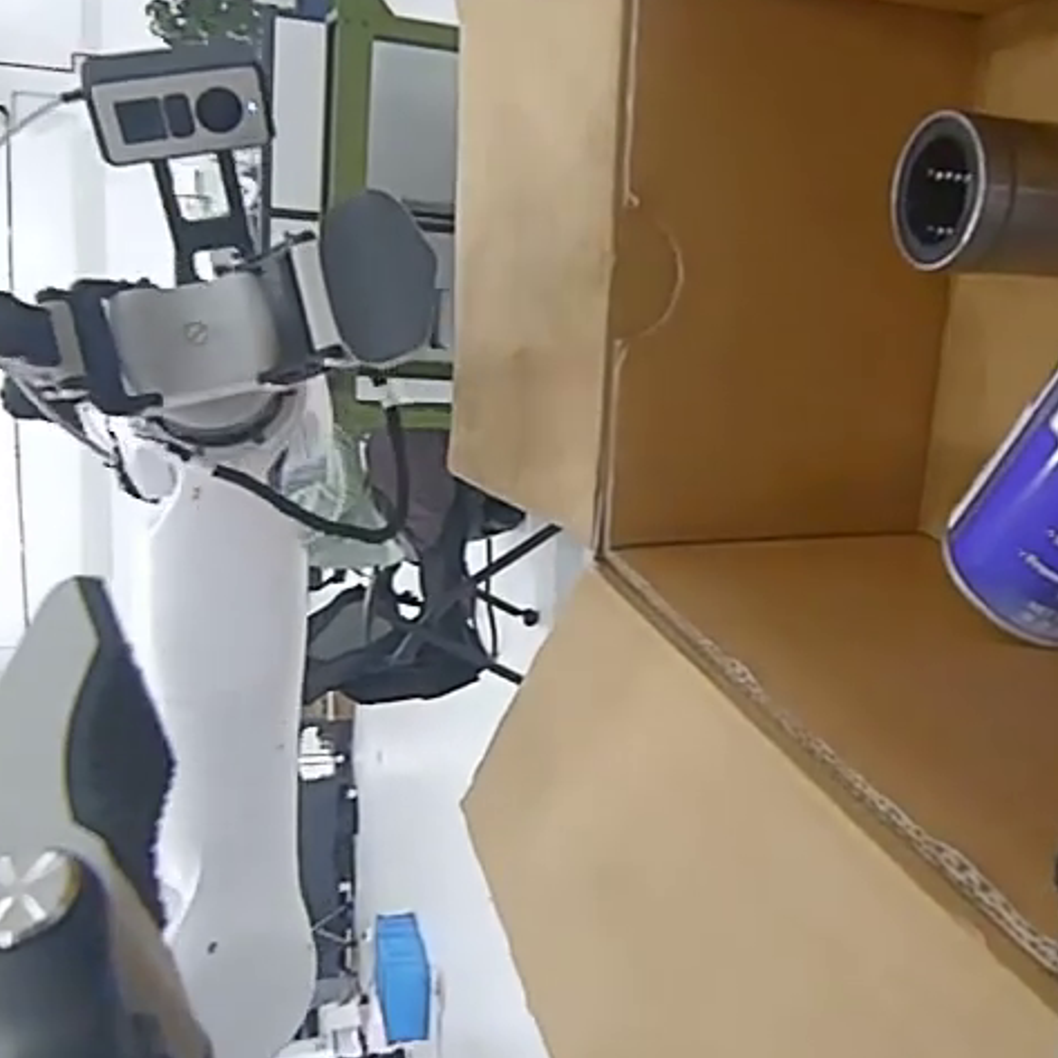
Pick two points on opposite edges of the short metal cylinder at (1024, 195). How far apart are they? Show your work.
Actual size: about 4.9 cm
Opposite edges: (1016, 276), (1033, 121)
Apparent size = sqrt((1033 - 1016)^2 + (276 - 121)^2) = 156 px
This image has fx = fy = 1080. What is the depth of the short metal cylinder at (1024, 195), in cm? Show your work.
Distance from the camera = focal length * actual size / apparent size = 1080 * 4.9 / 156 = 33.9 cm
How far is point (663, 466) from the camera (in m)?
0.44
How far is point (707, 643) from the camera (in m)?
0.36
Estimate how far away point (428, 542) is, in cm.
265.8
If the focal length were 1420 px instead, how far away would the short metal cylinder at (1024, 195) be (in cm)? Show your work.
Distance from the camera = focal length * actual size / apparent size = 1420 * 4.9 / 156 = 44.6 cm
